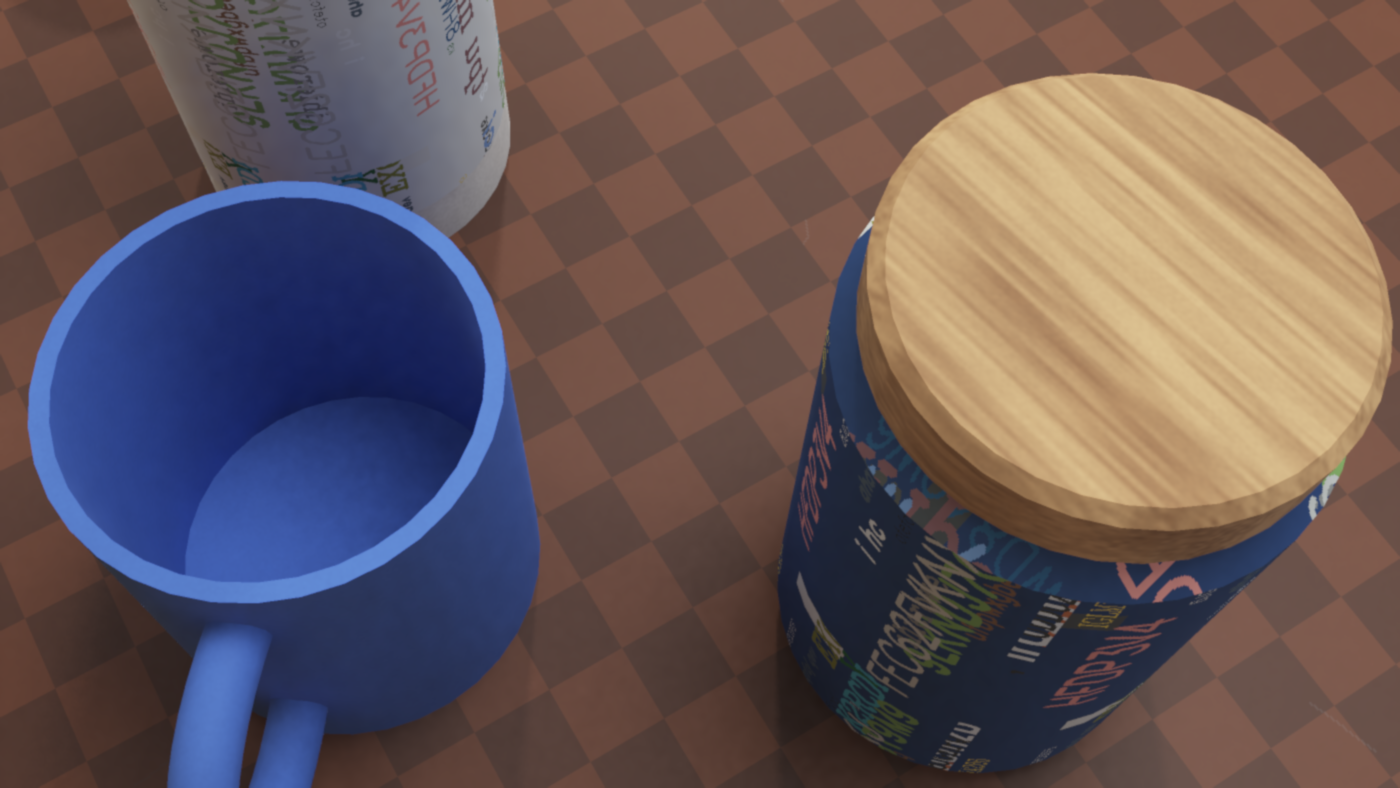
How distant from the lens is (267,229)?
249 mm

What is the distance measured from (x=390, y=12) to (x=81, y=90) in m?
0.118

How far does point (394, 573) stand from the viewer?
22.0cm

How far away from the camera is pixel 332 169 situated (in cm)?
29.2

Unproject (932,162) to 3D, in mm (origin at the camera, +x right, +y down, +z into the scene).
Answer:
(29, -29, 192)

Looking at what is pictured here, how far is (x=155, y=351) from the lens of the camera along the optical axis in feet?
0.844

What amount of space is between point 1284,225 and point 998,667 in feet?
0.238

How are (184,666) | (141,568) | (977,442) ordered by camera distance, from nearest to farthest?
1. (977,442)
2. (141,568)
3. (184,666)

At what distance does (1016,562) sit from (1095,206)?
0.045m

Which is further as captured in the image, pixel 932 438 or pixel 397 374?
pixel 397 374

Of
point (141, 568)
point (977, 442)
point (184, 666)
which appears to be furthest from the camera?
point (184, 666)

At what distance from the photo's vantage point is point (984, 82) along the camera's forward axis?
0.350 metres

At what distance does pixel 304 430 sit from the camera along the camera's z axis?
303 millimetres

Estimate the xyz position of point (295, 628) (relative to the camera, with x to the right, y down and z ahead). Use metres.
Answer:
(-0.059, 0.034, 0.224)

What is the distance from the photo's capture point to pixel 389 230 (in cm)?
24.4

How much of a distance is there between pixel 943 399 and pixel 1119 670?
0.065 metres

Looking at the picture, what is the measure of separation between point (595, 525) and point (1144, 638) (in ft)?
0.410

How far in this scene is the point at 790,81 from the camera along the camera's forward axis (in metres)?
0.349

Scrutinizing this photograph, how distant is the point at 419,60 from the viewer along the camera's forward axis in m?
0.276

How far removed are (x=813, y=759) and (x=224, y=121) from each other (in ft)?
0.526

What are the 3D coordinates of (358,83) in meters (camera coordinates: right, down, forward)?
(-0.061, -0.055, 0.272)

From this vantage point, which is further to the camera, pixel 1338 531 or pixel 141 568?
pixel 1338 531
